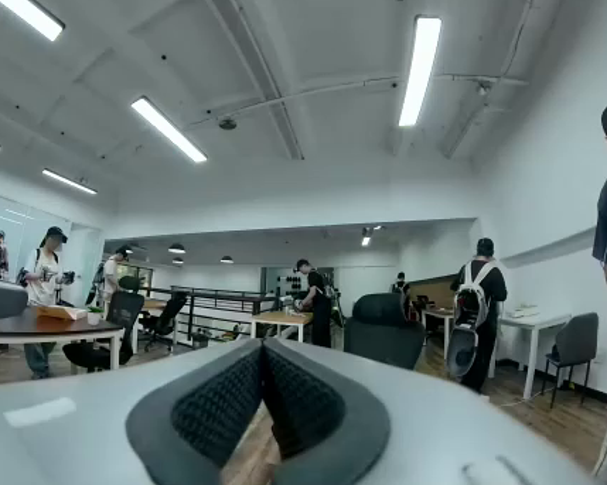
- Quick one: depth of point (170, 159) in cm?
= 364
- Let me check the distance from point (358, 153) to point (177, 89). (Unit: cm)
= 298
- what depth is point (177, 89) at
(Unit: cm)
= 216
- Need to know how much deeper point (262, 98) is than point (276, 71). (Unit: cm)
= 36
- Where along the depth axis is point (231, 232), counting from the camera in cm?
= 378
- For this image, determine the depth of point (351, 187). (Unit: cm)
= 342
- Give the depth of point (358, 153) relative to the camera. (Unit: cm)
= 353
